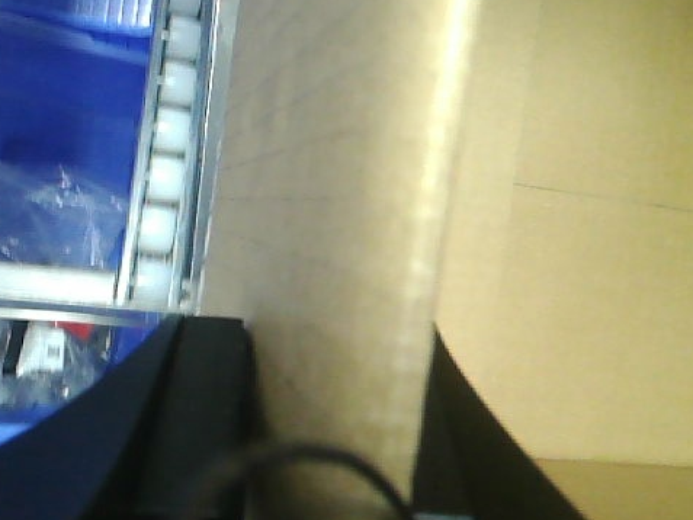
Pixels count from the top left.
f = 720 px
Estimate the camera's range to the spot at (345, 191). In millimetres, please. Around 84 mm.
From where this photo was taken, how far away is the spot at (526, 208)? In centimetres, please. Looks like 34.6 cm.
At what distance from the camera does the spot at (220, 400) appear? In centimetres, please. It's roughly 9.4 cm from the lens.
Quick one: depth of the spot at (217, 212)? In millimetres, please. Depth: 173 mm.
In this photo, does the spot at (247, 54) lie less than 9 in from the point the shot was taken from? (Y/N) Y
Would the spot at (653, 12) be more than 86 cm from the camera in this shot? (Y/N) N
